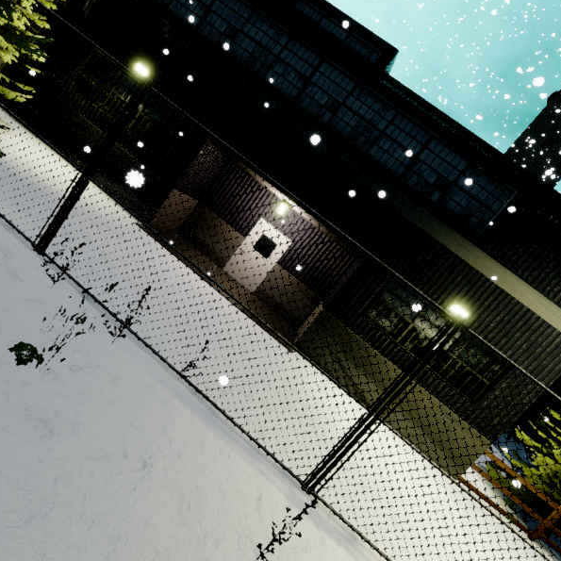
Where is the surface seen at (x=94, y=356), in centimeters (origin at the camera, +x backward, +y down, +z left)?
(-363, 92, 227)

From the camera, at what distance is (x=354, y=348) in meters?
9.06

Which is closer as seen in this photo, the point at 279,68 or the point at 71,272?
the point at 71,272

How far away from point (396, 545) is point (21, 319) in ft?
19.4

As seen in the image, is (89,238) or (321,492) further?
(89,238)

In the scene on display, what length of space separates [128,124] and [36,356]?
920cm

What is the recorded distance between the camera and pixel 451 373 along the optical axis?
889 cm

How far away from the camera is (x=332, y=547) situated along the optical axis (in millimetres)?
3682

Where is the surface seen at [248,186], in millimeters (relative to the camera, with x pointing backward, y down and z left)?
(-11133, -3525, 1217)

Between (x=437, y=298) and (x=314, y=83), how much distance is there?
7.19m

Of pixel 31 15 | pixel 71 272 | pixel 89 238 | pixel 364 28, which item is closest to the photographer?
pixel 71 272

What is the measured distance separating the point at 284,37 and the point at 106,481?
11048 millimetres

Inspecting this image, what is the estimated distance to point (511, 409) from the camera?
8.62 meters

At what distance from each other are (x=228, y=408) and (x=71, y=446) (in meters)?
2.28

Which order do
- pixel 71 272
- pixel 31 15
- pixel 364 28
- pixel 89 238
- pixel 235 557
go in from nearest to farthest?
1. pixel 235 557
2. pixel 71 272
3. pixel 89 238
4. pixel 31 15
5. pixel 364 28

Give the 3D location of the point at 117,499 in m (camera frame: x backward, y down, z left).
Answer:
(-2.52, 1.82, 1.36)

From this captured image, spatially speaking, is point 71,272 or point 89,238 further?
point 89,238

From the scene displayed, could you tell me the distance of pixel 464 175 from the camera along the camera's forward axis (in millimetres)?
8486

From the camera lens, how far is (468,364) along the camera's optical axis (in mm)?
8818

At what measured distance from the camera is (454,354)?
8.84 meters

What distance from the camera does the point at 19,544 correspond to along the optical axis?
192 centimetres

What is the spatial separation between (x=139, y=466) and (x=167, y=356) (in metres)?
1.64

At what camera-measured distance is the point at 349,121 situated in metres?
8.77
